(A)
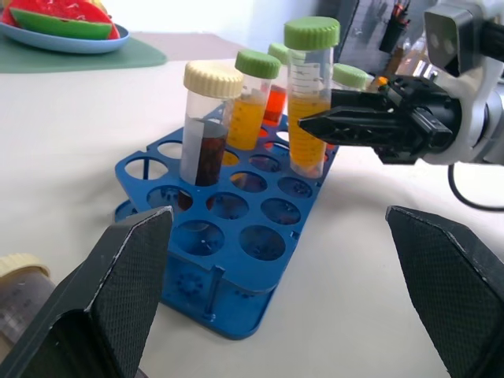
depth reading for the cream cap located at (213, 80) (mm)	170
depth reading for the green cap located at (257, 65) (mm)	232
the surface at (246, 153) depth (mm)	265
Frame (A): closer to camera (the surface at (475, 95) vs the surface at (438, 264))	surface at (438, 264)
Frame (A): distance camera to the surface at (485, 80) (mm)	206
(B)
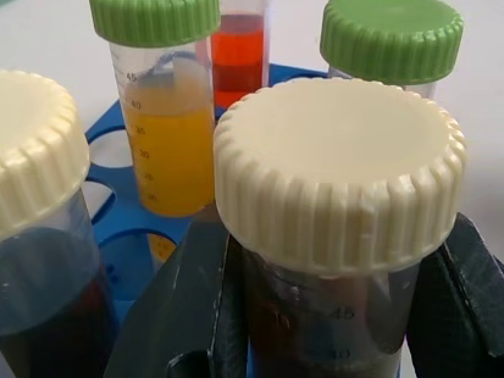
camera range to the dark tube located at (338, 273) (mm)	59
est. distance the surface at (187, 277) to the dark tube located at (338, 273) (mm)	21
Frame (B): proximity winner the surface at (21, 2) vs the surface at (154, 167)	surface at (154, 167)
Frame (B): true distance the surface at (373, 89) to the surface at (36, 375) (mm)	88
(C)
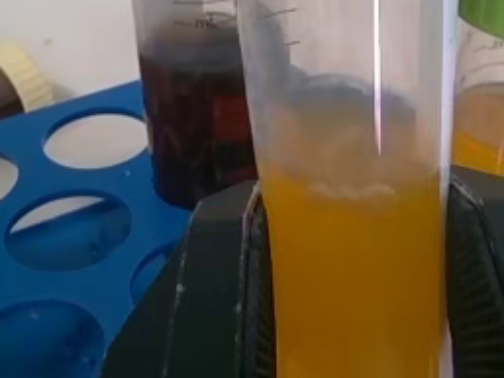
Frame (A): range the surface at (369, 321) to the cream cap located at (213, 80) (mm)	182
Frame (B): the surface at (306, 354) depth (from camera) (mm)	73
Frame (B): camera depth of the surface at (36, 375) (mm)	103
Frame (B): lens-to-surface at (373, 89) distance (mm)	74
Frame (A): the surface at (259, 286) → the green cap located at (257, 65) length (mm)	162
